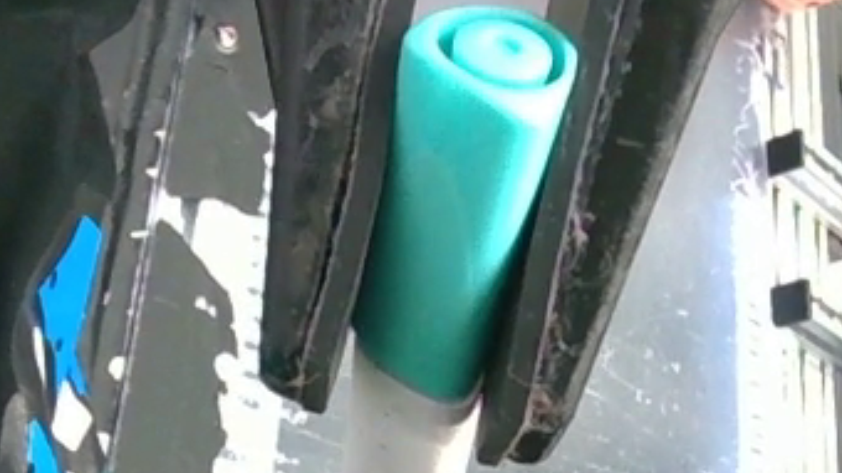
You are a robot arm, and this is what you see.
will need to grip the teal cap located at 484,80, how wide is it
Answer in centimetres.
Answer: roughly 1.0 centimeters
Work out how far the teal cap located at 484,80 is from the camera's viewpoint. Answer in centimetres.
Answer: Somewhere near 6.9 centimeters.
